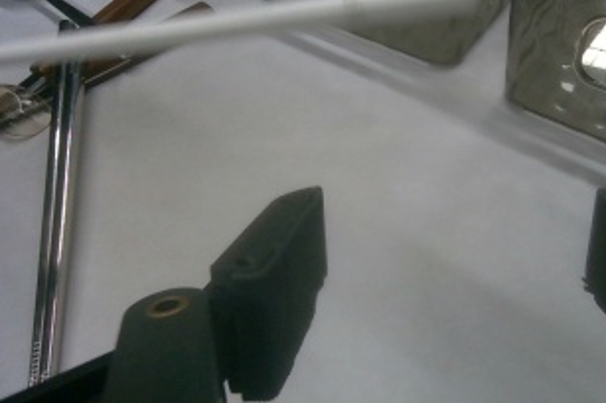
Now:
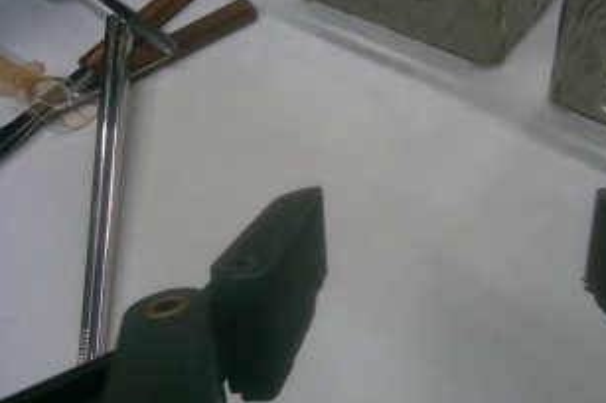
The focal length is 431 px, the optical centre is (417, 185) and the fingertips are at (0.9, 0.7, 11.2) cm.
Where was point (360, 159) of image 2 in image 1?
[323, 160]
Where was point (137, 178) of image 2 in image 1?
[93, 186]
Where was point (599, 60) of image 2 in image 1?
[548, 59]
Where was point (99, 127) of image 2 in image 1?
[52, 135]
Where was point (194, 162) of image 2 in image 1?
[152, 169]
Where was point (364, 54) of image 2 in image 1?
[324, 57]
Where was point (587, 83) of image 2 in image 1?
[540, 83]
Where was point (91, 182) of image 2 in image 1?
[43, 191]
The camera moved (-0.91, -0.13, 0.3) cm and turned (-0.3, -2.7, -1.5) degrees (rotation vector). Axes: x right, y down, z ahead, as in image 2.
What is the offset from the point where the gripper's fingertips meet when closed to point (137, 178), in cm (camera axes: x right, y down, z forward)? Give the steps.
Match in image 1: (93, 186)
Lens distortion: small, but the parallax is too slight for a reliable depth
Depth: about 21.2 cm
Right of the camera = (x - centre x) * depth / focal length = (137 - 417) * 21.2 / 431 = -13.8 cm
Down from the camera = (y - centre y) * depth / focal length = (178 - 185) * 21.2 / 431 = -0.3 cm
Offset = (right, down, depth) - fingertips = (-13.8, -0.3, 21.2) - (0.9, 0.7, 11.2) = (-14.7, -1.0, 10.0) cm
Is that point where the fingertips would close? no
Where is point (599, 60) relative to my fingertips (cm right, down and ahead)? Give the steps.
Match in image 1: (548, 59)
Lens distortion: small
With the camera's turn undone = (548, 59) rotated by (0.3, 2.7, 1.5) degrees = (574, 58)
Parallax in x = 574 - 599 = -25 px
Pixels from centre = 574 - 417 = 157 px
Depth = (focal length * move right - pixels from centre * move ahead) / parallax = (431 * (-0.91) - 157 * 0.3) / (-25) = (-392.21 - 47.1) / (-25) = -439.31 / (-25) = 17.6 cm
Right of the camera = (x - centre x) * depth / focal length = (599 - 417) * 17.6 / 431 = 7.4 cm
Down from the camera = (y - centre y) * depth / focal length = (60 - 185) * 17.6 / 431 = -5.1 cm
Offset = (right, down, depth) - fingertips = (7.4, -5.1, 17.6) - (0.9, 0.7, 11.2) = (6.5, -5.8, 6.4) cm
Is that point where the fingertips would close? no
